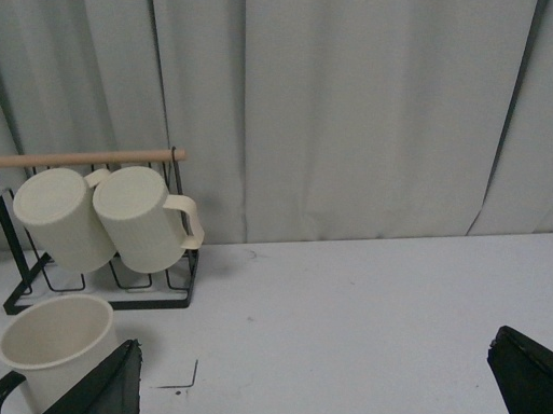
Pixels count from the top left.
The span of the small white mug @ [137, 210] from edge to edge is 8.6 cm.
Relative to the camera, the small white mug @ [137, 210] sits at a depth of 42.4 cm.
